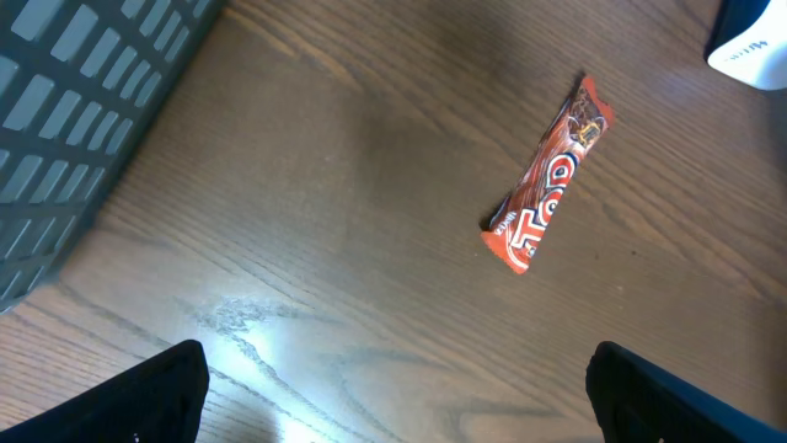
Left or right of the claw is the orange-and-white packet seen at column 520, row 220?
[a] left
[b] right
[b] right
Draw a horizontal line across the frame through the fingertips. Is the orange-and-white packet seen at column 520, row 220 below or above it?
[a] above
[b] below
[a] above
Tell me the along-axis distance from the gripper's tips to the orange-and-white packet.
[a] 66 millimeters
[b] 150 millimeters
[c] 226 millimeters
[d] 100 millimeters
[c] 226 millimeters
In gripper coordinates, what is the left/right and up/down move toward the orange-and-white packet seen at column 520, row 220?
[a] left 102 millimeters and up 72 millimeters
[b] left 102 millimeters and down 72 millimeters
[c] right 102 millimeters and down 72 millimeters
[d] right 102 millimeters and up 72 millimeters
[c] right 102 millimeters and down 72 millimeters
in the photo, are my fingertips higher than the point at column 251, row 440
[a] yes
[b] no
[a] yes
